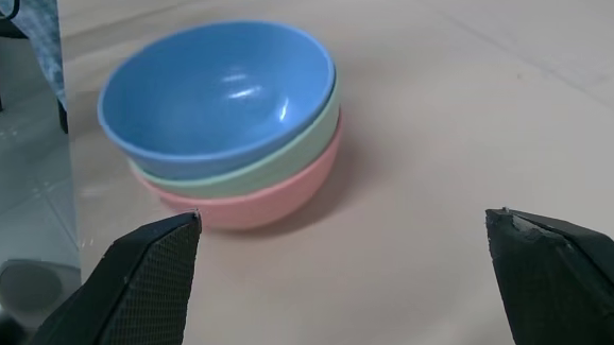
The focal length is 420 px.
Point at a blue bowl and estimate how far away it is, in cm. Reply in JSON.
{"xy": [218, 96], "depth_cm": 31.5}
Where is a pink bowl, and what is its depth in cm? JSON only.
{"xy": [253, 210], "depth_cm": 23.4}
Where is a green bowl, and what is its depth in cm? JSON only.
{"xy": [303, 150], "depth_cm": 22.6}
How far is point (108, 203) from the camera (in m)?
0.32
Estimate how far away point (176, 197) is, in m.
0.23
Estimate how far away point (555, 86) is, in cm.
35.8
